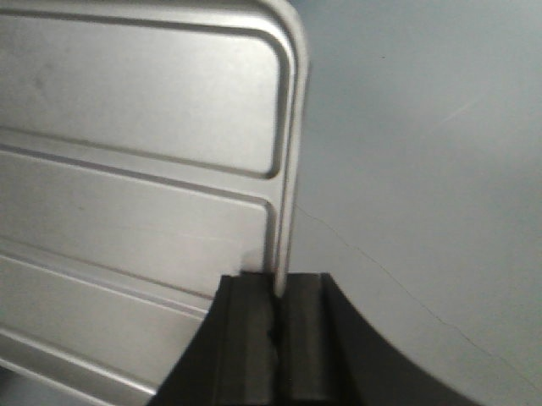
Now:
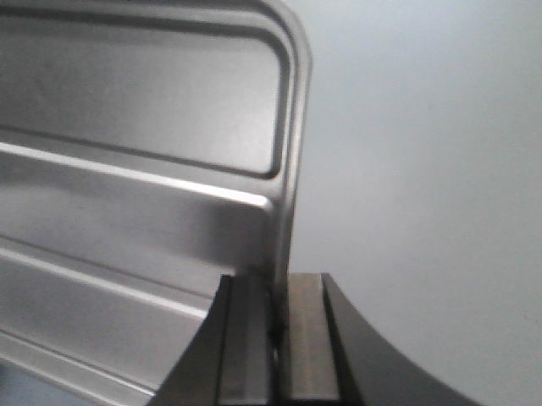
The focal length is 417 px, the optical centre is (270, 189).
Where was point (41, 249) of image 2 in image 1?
[42, 247]
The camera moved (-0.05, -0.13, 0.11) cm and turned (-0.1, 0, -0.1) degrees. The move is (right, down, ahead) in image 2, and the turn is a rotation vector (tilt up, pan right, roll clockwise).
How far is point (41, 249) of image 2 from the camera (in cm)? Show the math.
Same point in image 1: (42, 247)
Lens distortion: small
Without the rotation = (42, 247) rotated by (0.1, 0, 0.1) degrees = (42, 246)
Parallax in y = 246 - 249 = -3 px, too small to triangulate
Depth by eye ~ 15.0 cm
